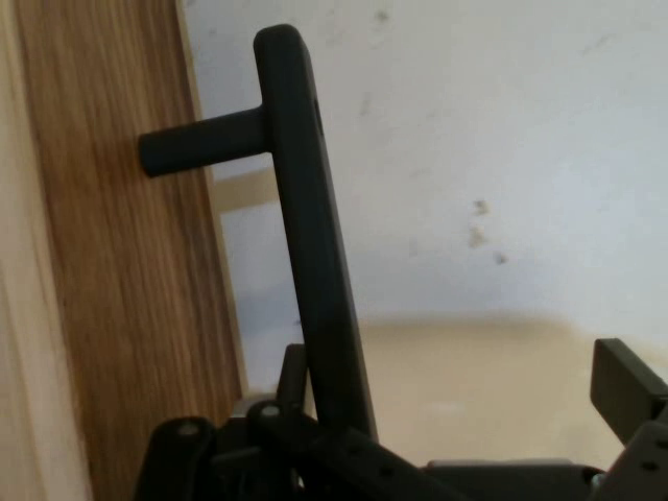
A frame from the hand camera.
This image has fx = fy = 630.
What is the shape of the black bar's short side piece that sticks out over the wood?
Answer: A short cylinder
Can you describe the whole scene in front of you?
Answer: A long black bar with a short post sticking out of its side extends up from your black gripper. Behind it is a pale, marked surface with a tan area in the lower part. Along the left side runs brown wood with visible grain, next to a lighter strip.
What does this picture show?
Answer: It shows a black bar with a short side post at your gripper, in front of a pale, marked surface and a strip of brown wood.
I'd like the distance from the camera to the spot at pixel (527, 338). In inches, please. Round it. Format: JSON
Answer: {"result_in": 9}
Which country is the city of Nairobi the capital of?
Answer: Kenya
